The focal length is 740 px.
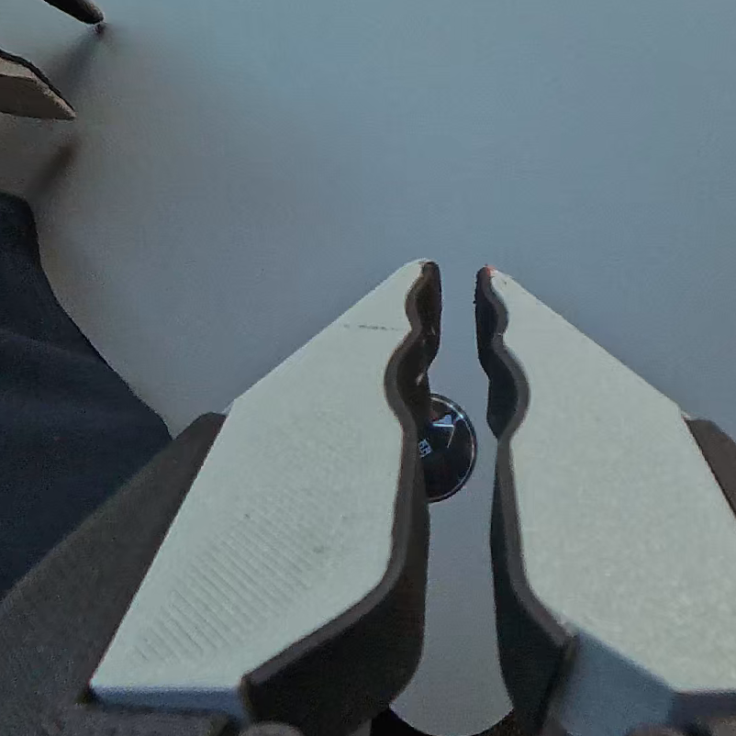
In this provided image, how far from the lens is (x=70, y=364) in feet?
0.840

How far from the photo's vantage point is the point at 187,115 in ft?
0.905

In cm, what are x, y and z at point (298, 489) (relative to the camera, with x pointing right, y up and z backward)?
(-0.7, -1.4, -8.6)

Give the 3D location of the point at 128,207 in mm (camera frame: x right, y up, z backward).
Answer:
(-83, 58, -281)

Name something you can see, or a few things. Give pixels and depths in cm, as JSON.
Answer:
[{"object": "black round disc", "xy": [446, 444], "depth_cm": 23.5}]

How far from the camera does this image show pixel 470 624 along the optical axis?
9.00 inches

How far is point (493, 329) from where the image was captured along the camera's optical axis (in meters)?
0.121

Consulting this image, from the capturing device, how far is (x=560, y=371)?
3.99 inches

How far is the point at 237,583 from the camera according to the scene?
3.00 inches

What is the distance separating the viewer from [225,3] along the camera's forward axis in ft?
0.900

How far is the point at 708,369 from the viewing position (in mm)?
210
